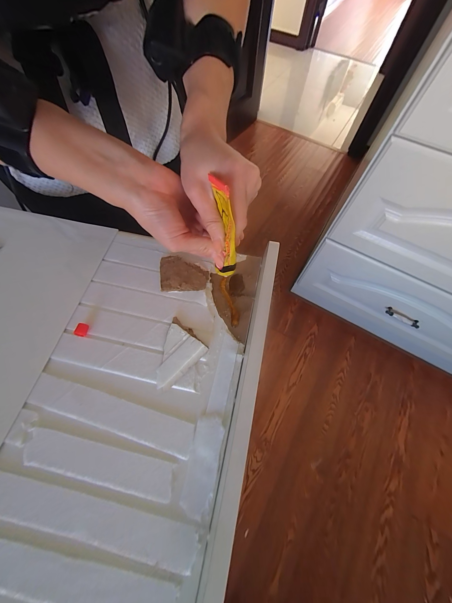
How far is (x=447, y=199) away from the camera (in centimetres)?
50.4

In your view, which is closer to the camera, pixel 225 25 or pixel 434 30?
pixel 225 25

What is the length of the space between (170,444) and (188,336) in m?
0.102

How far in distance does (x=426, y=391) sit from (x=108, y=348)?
123.0 centimetres

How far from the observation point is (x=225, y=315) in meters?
0.264

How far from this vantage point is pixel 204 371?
23.7 cm

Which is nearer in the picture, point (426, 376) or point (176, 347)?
point (176, 347)

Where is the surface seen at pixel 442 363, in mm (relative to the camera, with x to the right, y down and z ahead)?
(889, 253, 921)

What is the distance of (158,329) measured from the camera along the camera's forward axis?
253 mm

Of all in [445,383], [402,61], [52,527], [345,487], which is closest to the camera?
[52,527]

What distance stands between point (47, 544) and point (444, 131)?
31.75 inches

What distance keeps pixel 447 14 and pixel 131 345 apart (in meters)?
1.765

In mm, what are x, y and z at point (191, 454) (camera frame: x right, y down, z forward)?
(-32, 141, 206)

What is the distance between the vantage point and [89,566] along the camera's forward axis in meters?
0.176

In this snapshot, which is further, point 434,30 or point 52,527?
point 434,30

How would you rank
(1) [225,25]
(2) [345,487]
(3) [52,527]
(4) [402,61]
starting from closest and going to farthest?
(3) [52,527]
(1) [225,25]
(2) [345,487]
(4) [402,61]

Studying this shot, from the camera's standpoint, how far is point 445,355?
878 mm

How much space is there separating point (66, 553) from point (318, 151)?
203.9cm

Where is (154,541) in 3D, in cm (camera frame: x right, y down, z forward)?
(-5.7, 19.3, 18.1)

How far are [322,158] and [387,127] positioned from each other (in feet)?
1.282

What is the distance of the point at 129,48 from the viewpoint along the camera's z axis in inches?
10.71

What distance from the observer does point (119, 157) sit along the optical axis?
195 millimetres

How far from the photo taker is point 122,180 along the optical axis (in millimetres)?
196
